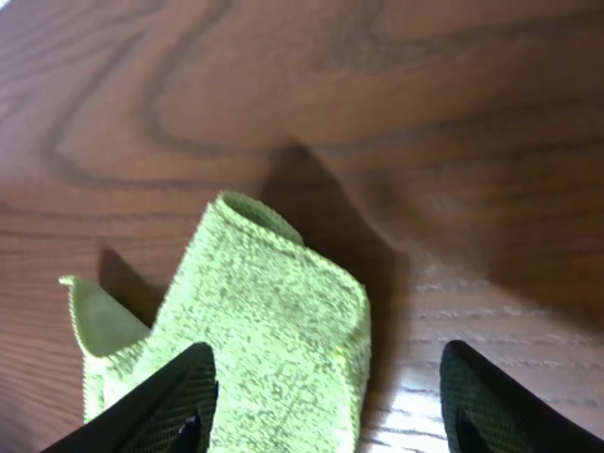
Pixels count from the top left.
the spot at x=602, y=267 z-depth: 9.8 cm
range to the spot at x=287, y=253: 12.7 cm
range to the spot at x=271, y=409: 13.7 cm
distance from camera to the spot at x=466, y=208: 11.6 cm
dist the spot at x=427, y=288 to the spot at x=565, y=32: 7.9 cm
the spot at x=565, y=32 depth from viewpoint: 10.0 cm
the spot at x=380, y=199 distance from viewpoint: 13.1 cm
